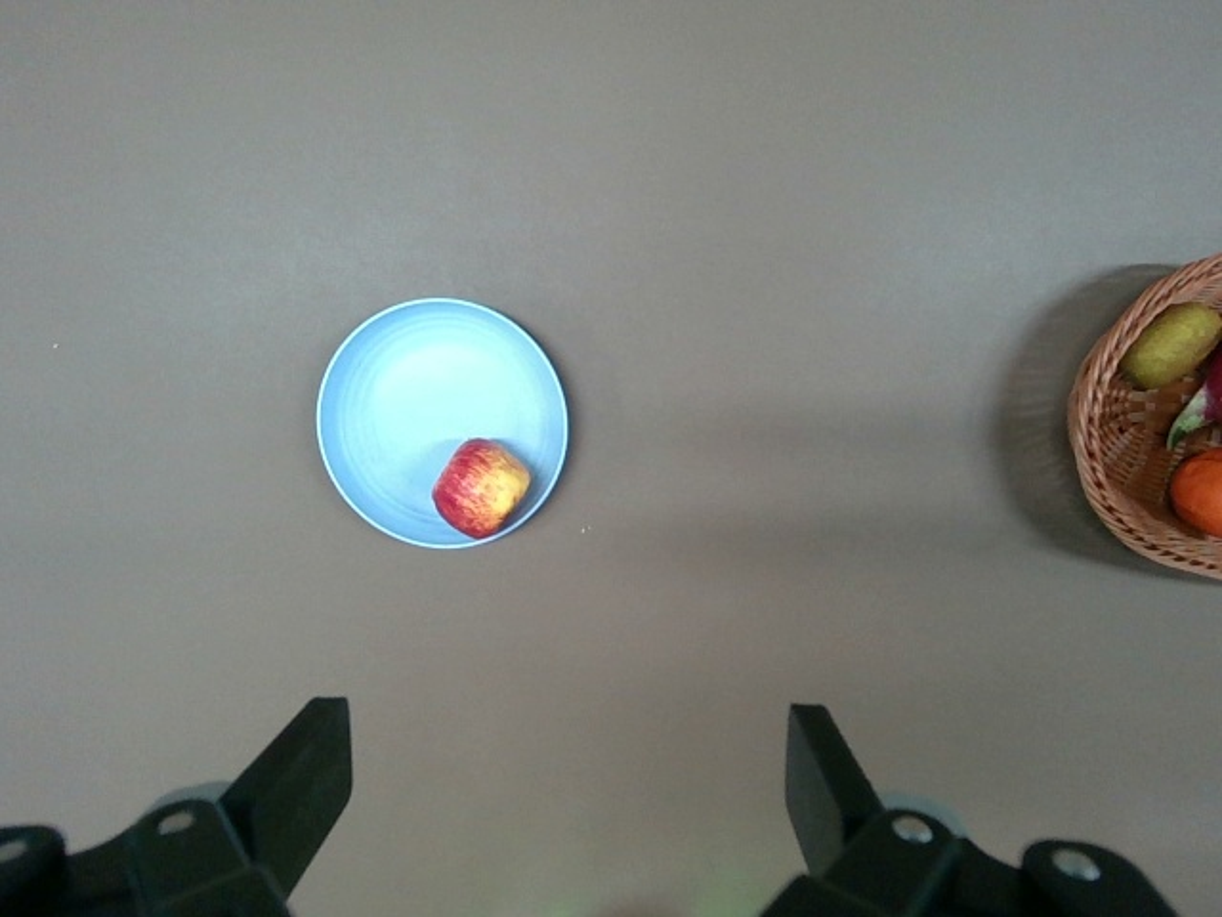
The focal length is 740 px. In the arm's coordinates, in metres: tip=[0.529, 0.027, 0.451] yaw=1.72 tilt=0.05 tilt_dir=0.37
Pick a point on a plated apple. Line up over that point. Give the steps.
Plated apple: at (482, 488)
Going straight down, the gripper lands at: (599, 469)
Offset right in the picture ≈ -0.085 m
Offset up in the picture ≈ -0.002 m
Picture right, in the arm's axes = (cos(yaw), sin(yaw)) = (cos(1.72), sin(1.72)) = (-0.149, 0.989)
Picture up, in the arm's axes = (-sin(yaw), cos(yaw)) = (-0.989, -0.149)
Move = offset right · picture right + offset up · picture up = -0.085 · (-0.149, 0.989) + (-0.002) · (-0.989, -0.149) = (0.015, -0.084) m
New position = tip + move = (0.529, 0.027) + (0.015, -0.084) = (0.544, -0.057) m
Distance to move = √(0.015² + (-0.084)²) = 0.085 m
Lined up before the move (within 0.02 m)? 0.085 ≥ 0.02, so no
